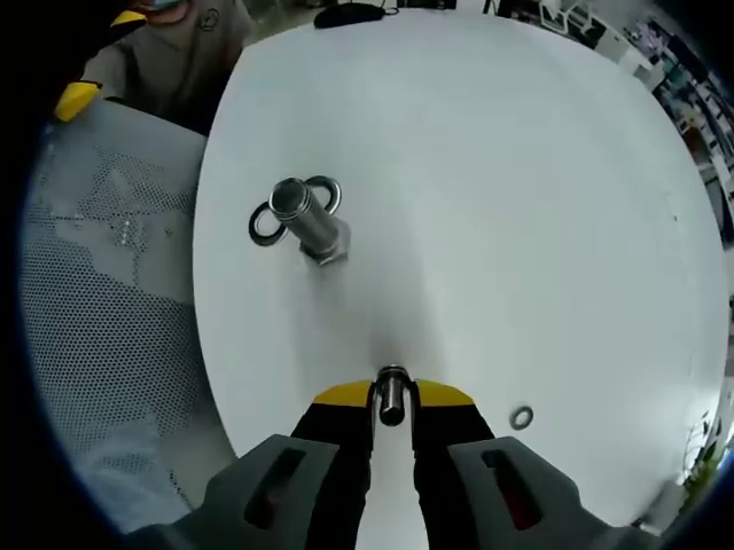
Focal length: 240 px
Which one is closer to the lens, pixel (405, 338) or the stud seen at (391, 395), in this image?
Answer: stud seen at (391, 395)
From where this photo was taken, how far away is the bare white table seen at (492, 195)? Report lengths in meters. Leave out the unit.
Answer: 0.154
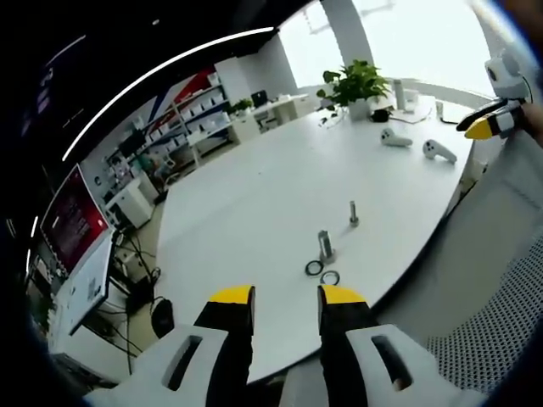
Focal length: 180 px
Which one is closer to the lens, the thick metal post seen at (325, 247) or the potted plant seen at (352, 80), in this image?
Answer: thick metal post
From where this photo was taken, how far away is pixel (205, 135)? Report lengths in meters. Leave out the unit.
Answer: 2.491
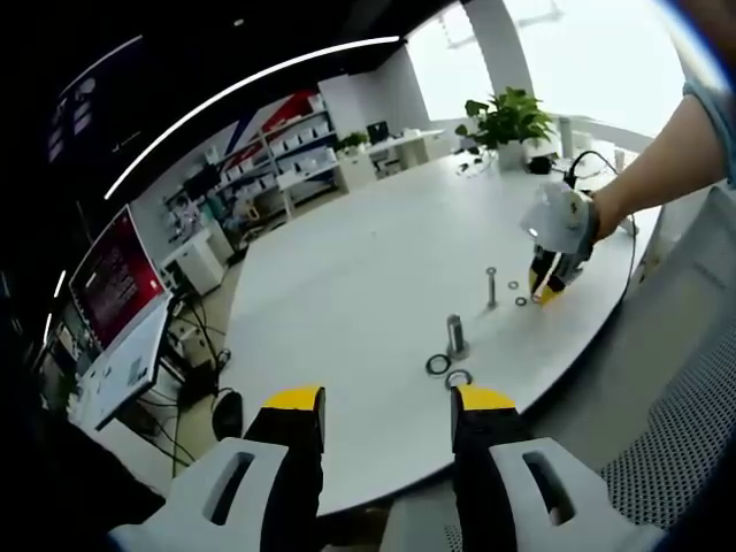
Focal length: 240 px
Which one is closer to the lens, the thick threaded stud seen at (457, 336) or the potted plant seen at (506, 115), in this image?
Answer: thick threaded stud
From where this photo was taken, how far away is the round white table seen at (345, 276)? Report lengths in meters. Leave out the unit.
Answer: 0.580
